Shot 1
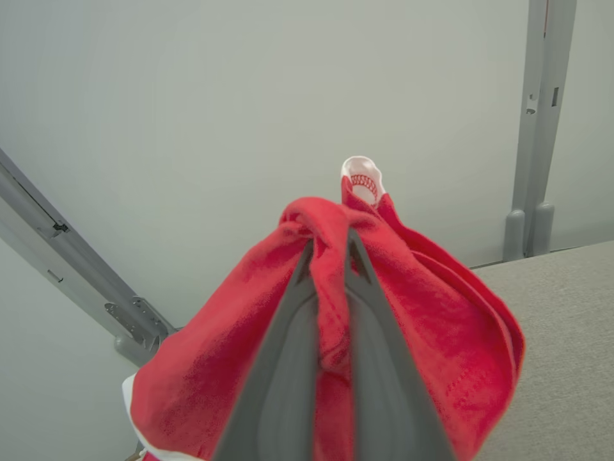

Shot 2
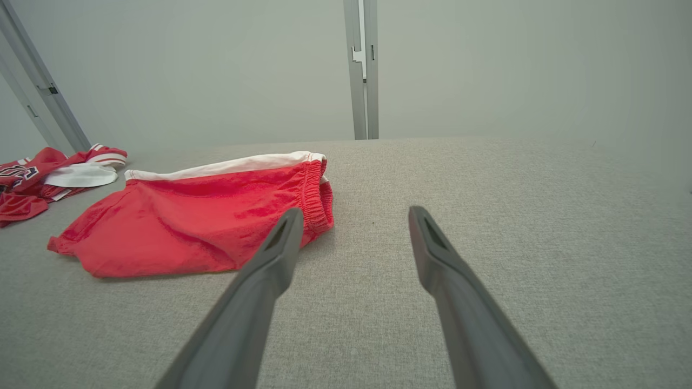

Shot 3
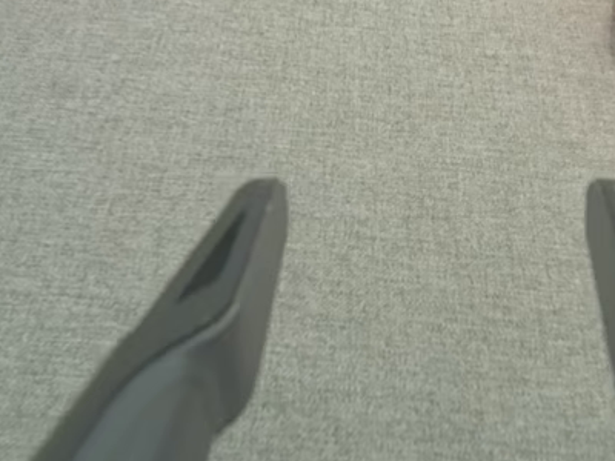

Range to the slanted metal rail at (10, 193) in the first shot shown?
64.2 centimetres

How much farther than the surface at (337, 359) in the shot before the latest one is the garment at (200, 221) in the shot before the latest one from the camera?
7.9 centimetres

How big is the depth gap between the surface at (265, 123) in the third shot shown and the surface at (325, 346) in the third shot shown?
3.8 centimetres

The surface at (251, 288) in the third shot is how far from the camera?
9.0 centimetres

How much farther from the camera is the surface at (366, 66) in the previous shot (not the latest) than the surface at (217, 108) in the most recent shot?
49.1 centimetres

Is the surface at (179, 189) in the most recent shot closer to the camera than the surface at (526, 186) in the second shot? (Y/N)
Y

